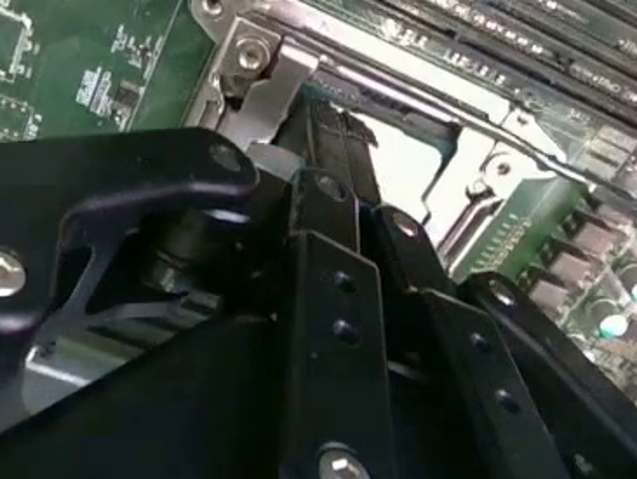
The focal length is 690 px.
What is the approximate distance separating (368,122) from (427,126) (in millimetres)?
16

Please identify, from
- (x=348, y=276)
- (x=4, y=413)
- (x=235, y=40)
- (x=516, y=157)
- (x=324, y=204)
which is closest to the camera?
(x=4, y=413)

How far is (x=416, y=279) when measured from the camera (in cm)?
11.0

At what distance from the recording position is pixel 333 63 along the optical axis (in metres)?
0.160

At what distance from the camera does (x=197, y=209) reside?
0.102 metres

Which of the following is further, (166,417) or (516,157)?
(516,157)

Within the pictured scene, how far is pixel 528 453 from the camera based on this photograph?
0.079 m

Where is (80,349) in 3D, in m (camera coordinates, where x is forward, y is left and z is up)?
(0.208, 0.072, -0.033)

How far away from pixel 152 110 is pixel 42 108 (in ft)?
0.091

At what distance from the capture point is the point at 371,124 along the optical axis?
0.541 ft

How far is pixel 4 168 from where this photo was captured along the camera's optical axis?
81 millimetres

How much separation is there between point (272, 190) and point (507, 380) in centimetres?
5.0

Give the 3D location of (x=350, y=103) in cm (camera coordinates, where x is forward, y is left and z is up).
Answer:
(16.4, -0.8, 3.3)

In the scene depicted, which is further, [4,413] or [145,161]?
[145,161]

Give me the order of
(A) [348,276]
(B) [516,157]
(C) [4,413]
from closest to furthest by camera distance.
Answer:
(C) [4,413] < (A) [348,276] < (B) [516,157]

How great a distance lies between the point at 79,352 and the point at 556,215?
14.4cm

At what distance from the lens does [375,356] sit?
0.083 meters

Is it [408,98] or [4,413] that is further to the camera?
[408,98]

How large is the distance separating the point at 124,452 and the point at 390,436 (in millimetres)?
26

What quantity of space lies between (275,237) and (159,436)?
0.047 m

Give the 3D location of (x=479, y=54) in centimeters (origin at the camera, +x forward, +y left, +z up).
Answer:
(16.3, -3.8, 4.4)

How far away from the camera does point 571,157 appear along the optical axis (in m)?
0.182

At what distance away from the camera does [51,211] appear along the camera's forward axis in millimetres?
80
